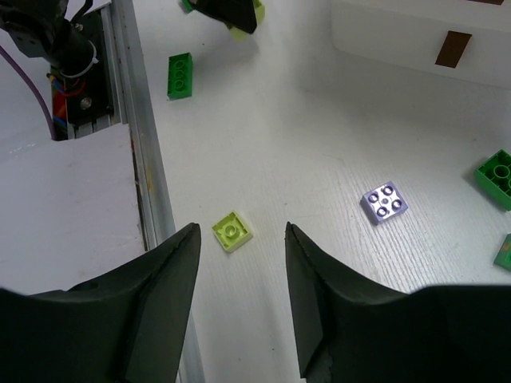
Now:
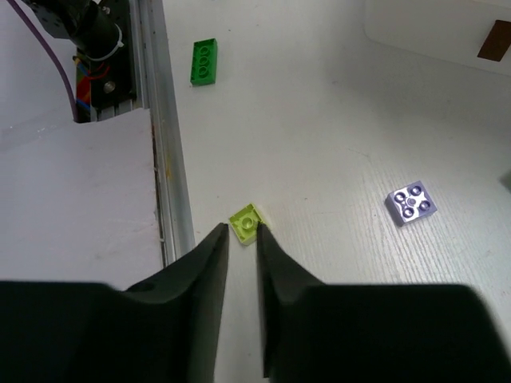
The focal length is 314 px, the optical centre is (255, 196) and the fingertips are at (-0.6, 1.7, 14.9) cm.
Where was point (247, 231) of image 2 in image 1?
[230, 239]
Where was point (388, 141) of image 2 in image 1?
[360, 145]
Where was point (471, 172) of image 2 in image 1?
[437, 171]
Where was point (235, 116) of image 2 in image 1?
[214, 127]
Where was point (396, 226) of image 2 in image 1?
[372, 225]
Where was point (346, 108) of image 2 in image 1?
[319, 115]
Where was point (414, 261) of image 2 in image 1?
[390, 257]
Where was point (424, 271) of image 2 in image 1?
[400, 266]
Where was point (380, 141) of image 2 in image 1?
[352, 145]
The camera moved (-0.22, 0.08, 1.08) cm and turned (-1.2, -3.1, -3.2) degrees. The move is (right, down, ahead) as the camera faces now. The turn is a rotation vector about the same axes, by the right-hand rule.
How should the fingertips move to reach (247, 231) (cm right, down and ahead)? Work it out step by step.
In image 1: (230, 239)
Lens distortion: small
With the camera's turn undone = (230, 239) rotated by (1.2, 3.1, 3.2) degrees = (245, 231)
Parallax in x = 245 − 247 = -2 px, too small to triangulate
Depth ≈ 33.6 cm
Right of the camera = (x − centre x) × depth ÷ focal length = (247 − 255) × 33.6 ÷ 314 = -0.9 cm
Down from the camera = (y − centre y) × depth ÷ focal length = (231 − 196) × 33.6 ÷ 314 = 3.7 cm
Offset = (right, down, depth) − fingertips = (-0.9, 3.7, 33.6) − (-0.6, 1.7, 14.9) = (-0.3, 2.0, 18.7) cm
Would closing now pinch that exact spot? no
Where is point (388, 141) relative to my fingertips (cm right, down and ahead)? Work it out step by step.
In image 1: (360, 145)
Lens distortion: small
With the camera's turn undone = (360, 145) rotated by (1.2, 3.1, 3.2) degrees = (383, 144)
Parallax in x = 383 − 388 = -5 px, too small to triangulate
Depth ≈ 33.0 cm
Right of the camera = (x − centre x) × depth ÷ focal length = (388 − 255) × 33.0 ÷ 314 = 14.0 cm
Down from the camera = (y − centre y) × depth ÷ focal length = (141 − 196) × 33.0 ÷ 314 = -5.8 cm
Offset = (right, down, depth) − fingertips = (14.0, -5.8, 33.0) − (-0.6, 1.7, 14.9) = (14.6, -7.5, 18.1) cm
Would closing now pinch that exact spot? no
